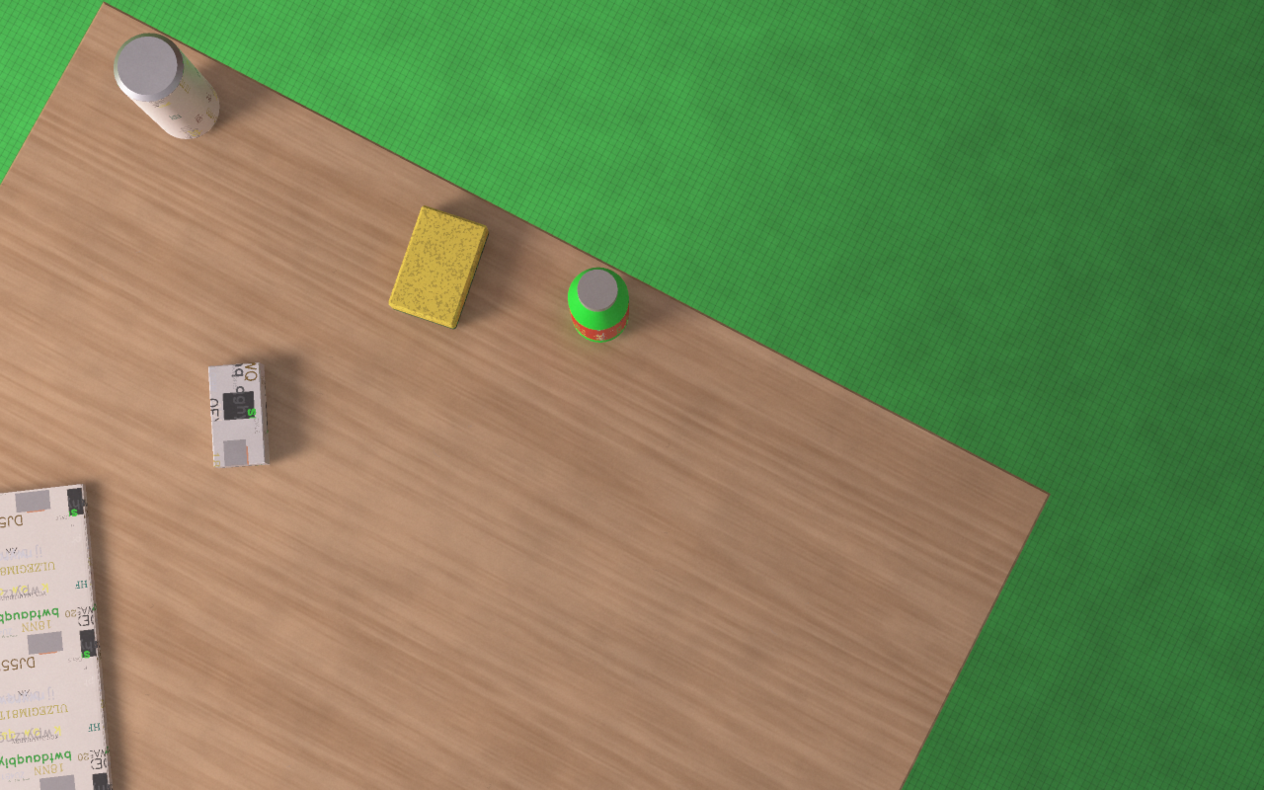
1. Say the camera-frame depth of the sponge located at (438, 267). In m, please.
1.51m
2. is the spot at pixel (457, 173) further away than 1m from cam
yes
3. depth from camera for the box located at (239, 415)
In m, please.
1.51m
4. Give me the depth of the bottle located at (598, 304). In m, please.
1.40m
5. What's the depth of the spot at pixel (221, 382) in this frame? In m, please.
1.51m
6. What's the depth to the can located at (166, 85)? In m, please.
1.42m
